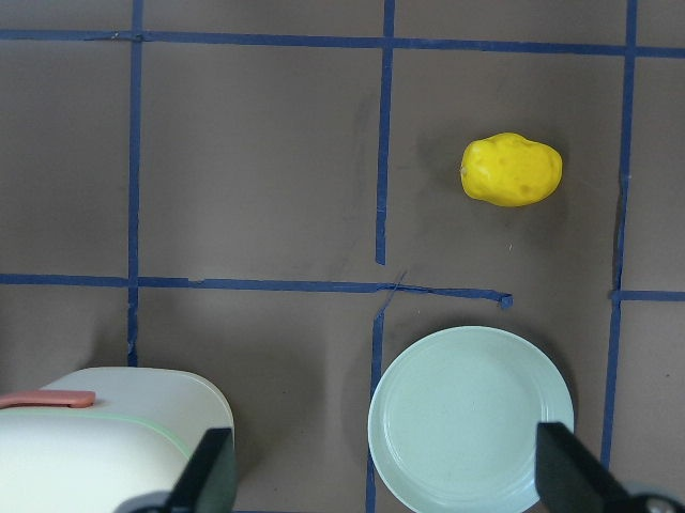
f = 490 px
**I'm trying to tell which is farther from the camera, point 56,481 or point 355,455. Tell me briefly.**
Point 355,455.

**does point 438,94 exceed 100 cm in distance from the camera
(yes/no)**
no

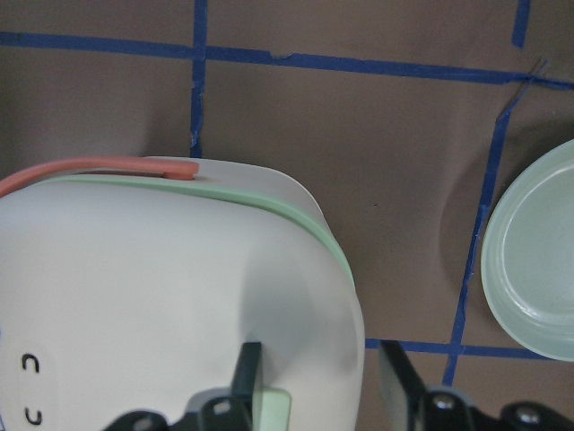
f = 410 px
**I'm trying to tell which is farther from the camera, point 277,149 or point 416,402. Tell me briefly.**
Point 277,149.

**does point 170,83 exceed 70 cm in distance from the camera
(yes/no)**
no

